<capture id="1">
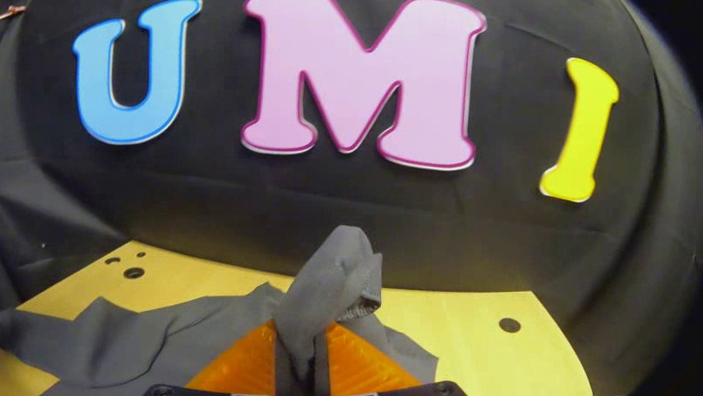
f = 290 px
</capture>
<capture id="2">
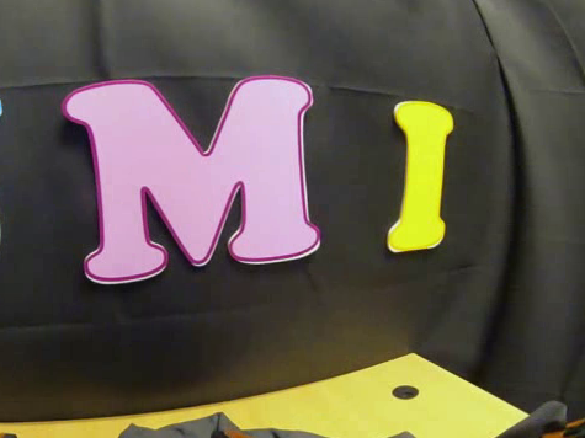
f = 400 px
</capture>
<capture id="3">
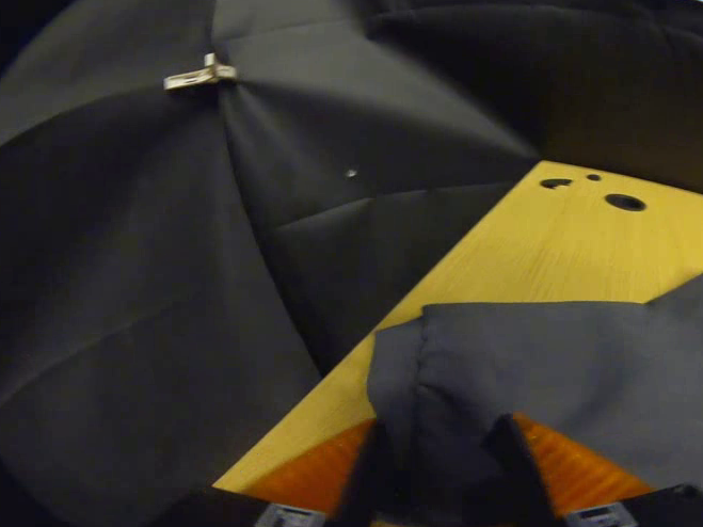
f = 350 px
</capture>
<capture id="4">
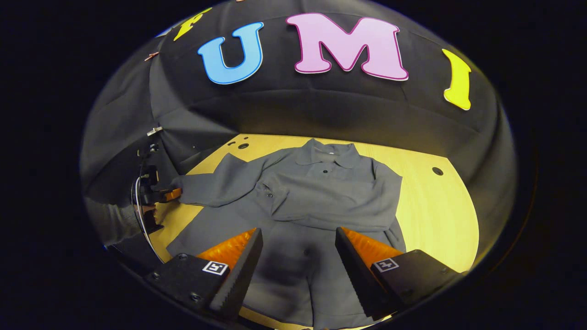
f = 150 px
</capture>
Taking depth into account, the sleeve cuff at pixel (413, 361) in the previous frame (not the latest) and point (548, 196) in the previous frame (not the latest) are 29.8 centimetres apart.
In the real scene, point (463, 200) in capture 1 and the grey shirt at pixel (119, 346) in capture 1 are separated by 62.3 centimetres, point to point.
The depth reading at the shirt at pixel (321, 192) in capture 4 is 36.7 centimetres.
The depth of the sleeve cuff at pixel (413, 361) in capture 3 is 17.8 centimetres.
